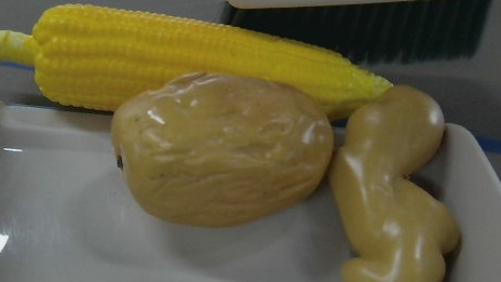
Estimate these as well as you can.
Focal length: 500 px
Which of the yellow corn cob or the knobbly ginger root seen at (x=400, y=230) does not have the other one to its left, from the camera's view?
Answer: the yellow corn cob
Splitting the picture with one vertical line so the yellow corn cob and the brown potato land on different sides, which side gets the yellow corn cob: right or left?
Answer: left
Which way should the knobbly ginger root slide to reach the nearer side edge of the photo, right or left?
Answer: right
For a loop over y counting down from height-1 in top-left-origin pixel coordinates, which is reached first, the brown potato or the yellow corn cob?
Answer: the brown potato
